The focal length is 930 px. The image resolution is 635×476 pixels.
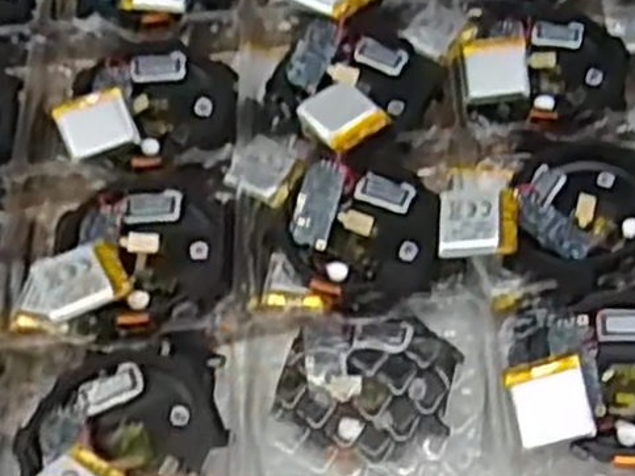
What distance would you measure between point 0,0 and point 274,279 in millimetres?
151

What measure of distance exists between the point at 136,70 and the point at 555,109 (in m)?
0.144

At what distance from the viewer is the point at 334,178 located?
298mm

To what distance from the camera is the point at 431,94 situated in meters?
0.315

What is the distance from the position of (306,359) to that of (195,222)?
2.26 inches

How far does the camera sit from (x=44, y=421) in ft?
0.903

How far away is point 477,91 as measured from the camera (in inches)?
11.96

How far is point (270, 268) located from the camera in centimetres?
29.8

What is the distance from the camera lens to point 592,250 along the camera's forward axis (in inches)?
10.56

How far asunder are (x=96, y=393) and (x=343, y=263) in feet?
0.257

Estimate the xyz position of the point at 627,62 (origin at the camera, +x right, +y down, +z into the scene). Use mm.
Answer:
(110, -62, 315)

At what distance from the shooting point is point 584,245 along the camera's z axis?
269 mm

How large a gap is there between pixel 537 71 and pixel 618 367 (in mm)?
111

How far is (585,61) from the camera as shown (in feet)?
1.047

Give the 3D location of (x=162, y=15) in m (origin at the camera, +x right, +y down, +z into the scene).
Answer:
(-0.053, -0.079, 0.343)

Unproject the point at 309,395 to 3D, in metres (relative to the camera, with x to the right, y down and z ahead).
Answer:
(-0.001, 0.047, 0.285)

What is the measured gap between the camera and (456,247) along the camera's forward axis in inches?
10.65
